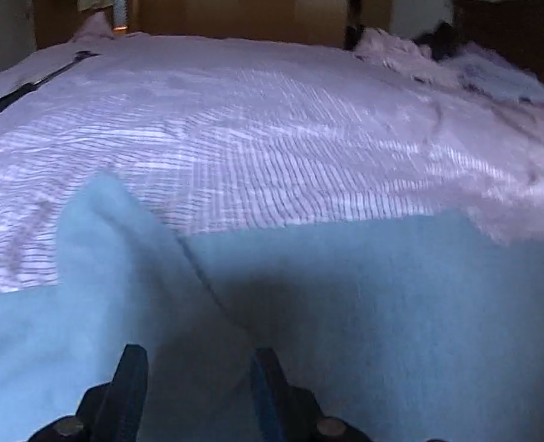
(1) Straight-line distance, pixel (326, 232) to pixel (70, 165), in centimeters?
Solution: 24.2 centimeters
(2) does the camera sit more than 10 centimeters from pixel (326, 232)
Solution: Yes
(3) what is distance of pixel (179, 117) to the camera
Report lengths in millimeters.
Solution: 430 millimeters
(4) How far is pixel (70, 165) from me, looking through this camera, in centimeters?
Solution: 31.3 centimeters
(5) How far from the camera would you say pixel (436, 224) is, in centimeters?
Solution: 28.8 centimeters
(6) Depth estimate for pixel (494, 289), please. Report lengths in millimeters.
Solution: 249 millimeters
